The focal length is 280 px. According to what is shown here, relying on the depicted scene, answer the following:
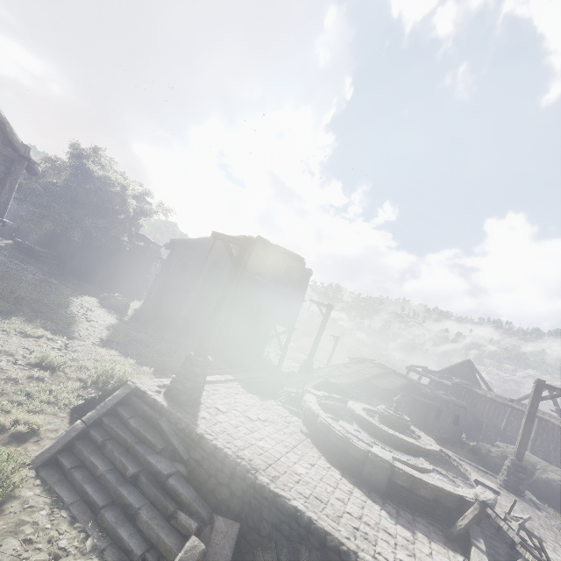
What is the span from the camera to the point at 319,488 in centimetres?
604

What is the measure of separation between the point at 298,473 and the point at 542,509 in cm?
1118

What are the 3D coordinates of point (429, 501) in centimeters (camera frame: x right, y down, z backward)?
(363, 538, -682)

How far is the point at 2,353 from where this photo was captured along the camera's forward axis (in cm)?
922

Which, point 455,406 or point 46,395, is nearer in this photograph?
point 46,395

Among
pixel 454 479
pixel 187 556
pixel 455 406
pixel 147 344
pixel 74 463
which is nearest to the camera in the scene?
pixel 187 556

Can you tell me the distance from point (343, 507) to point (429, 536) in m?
2.06

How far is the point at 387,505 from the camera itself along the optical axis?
6.52 metres

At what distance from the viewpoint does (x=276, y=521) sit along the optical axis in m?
5.01

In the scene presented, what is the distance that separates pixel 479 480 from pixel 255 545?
7284 millimetres

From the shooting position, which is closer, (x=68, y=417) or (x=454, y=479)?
(x=68, y=417)

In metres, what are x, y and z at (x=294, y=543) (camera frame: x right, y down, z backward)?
(0.25, 4.50, -4.80)

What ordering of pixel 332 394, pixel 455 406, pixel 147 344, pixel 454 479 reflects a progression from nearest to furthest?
pixel 454 479
pixel 332 394
pixel 147 344
pixel 455 406

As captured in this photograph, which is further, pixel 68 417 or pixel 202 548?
pixel 68 417

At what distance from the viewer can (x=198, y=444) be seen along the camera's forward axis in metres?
6.00

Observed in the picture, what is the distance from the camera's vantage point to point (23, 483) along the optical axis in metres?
5.17

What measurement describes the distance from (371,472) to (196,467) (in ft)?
14.1

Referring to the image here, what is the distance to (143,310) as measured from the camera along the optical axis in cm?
2095

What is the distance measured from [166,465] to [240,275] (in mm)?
4686

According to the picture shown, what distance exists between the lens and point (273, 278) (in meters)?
22.4

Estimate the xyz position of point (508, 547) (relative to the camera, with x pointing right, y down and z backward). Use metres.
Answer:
(5.60, 6.54, -6.88)

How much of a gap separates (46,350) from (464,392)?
128 feet

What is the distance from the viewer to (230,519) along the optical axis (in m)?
5.18
